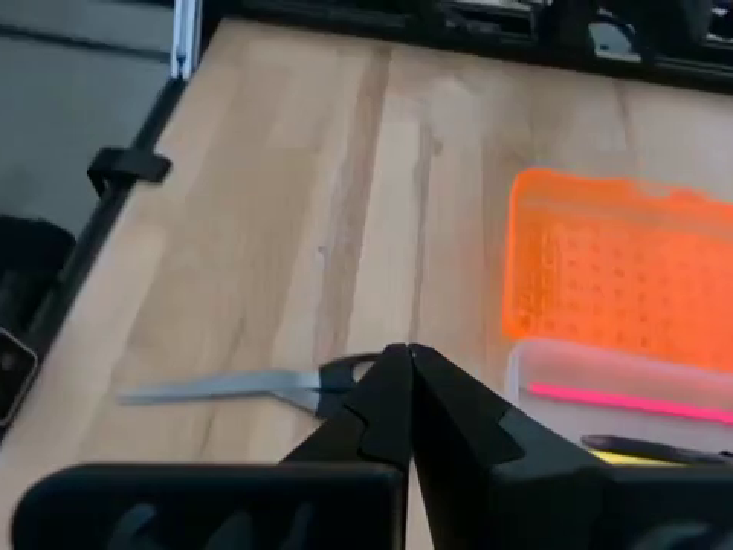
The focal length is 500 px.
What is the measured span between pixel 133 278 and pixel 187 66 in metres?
0.228

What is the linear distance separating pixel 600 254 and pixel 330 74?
29.1 cm

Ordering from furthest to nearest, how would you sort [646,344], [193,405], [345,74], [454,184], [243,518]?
[345,74] > [454,184] > [646,344] > [193,405] > [243,518]

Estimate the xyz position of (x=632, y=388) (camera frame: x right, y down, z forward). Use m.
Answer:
(0.168, 0.072, 0.313)

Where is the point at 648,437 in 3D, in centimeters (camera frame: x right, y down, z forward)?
(16.9, 9.7, 29.7)

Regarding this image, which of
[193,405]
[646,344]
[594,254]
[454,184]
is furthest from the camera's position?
[454,184]

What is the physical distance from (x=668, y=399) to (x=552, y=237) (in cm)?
13.4

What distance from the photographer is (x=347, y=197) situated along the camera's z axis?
15.26 inches

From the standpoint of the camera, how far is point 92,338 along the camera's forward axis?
0.998 ft

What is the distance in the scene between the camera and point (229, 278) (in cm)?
33.8

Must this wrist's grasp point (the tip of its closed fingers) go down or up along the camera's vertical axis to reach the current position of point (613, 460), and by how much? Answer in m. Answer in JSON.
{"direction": "down", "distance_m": 0.086}

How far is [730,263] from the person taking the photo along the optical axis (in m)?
0.373

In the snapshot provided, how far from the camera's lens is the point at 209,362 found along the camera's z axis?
0.303 m

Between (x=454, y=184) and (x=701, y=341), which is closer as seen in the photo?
(x=701, y=341)

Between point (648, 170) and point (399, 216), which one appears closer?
point (399, 216)

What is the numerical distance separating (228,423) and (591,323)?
0.244 metres

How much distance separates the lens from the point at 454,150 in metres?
0.427

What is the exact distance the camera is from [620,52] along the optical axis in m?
0.494

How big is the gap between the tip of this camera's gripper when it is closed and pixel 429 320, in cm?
22.7

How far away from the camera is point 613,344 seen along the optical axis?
32.9cm

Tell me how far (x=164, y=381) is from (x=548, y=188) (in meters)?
0.296

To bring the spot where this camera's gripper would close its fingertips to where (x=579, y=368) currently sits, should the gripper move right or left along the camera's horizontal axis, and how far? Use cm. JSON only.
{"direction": "right", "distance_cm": 12.6}

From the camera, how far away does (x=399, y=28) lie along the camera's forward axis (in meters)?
0.500

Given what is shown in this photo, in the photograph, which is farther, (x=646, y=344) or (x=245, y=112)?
(x=245, y=112)

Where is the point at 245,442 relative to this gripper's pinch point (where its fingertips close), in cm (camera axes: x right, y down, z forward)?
(-7.8, 7.5, 16.9)

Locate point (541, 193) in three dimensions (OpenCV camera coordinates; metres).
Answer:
(0.129, -0.060, 0.367)

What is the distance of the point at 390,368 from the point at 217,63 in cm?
45.8
